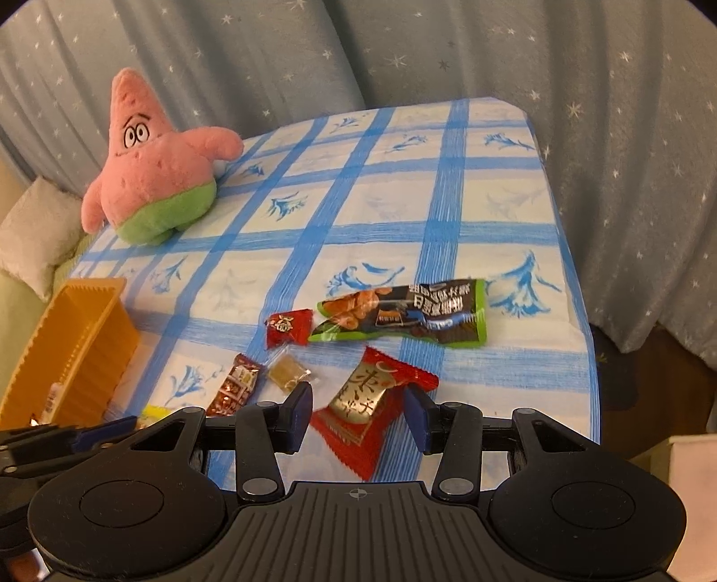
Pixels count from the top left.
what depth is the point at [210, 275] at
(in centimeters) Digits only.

31.4

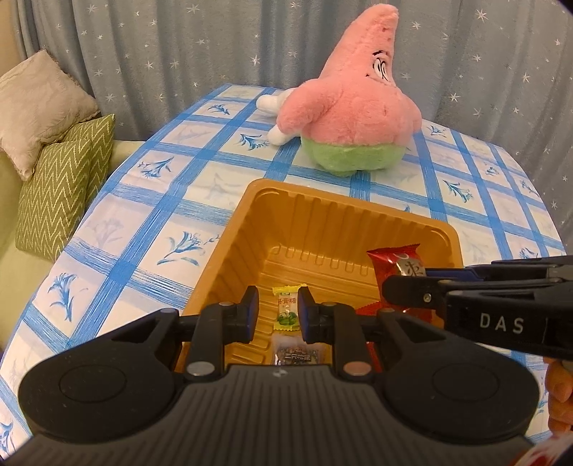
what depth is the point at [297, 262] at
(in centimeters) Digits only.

27.0

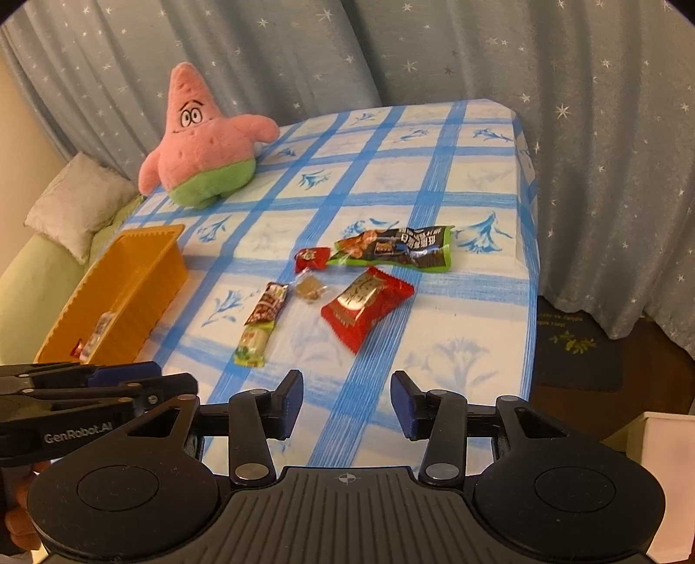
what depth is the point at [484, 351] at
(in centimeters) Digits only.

20.7

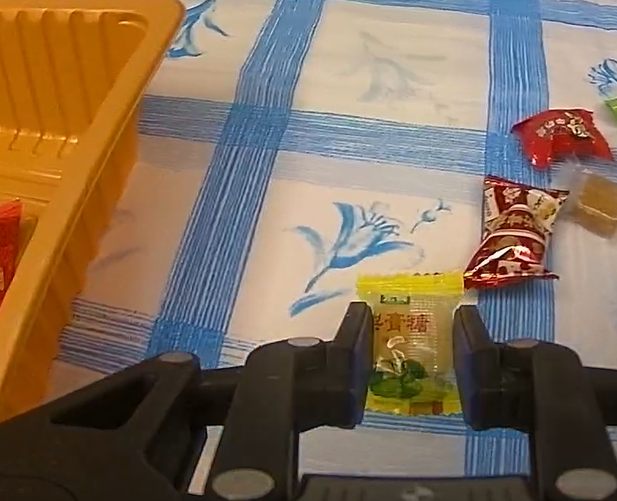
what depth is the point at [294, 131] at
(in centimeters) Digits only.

25.1

